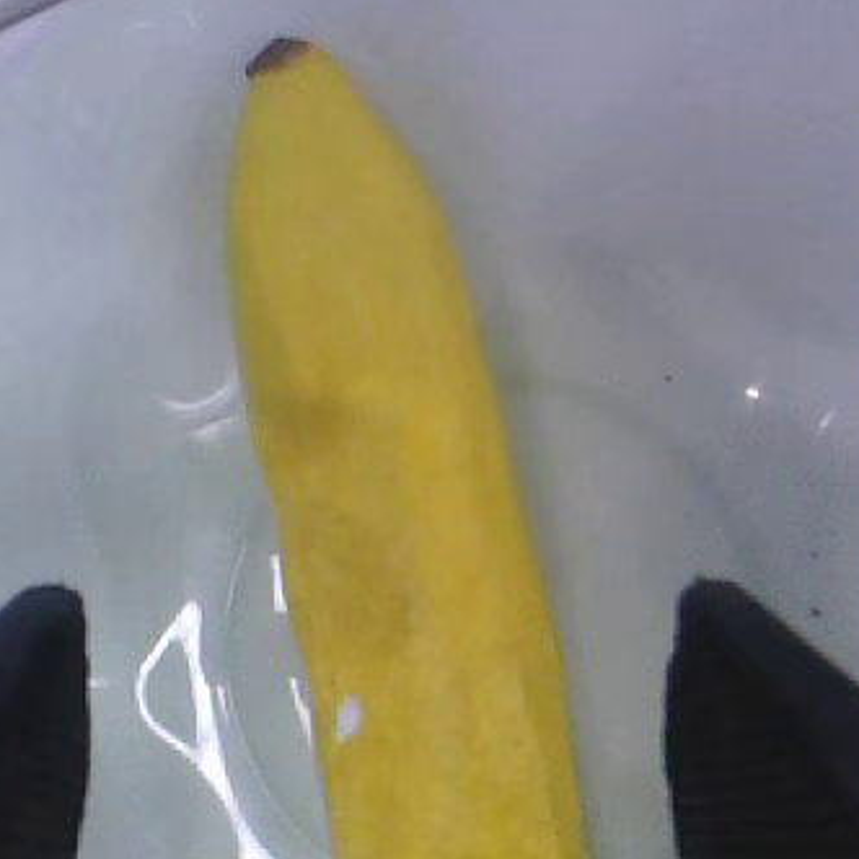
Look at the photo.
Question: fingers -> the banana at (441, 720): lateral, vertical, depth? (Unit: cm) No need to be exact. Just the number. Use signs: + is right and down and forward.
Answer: 1, 4, 4

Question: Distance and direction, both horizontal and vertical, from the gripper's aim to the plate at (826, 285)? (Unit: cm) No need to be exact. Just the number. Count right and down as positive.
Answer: 7, -1

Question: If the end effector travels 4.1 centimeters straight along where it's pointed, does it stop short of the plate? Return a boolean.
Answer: true

